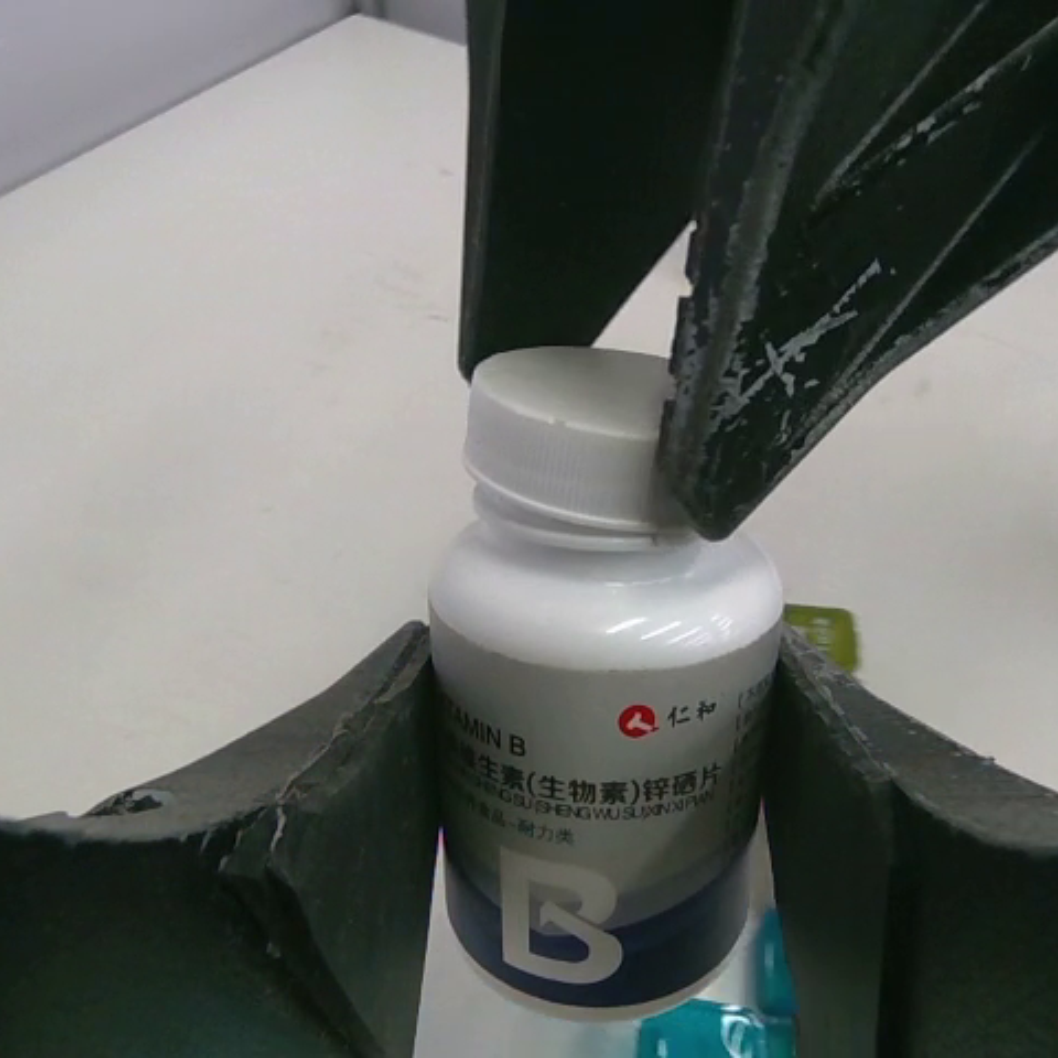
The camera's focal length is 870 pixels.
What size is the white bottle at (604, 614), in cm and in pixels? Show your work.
True size ~ 9.5 cm
Edges: (560, 1014), (633, 352)
Size in pixels = sqrt((633 - 560)**2 + (1014 - 352)**2) = 666 px
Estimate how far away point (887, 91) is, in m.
0.081
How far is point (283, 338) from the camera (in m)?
0.450
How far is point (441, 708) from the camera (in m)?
0.120
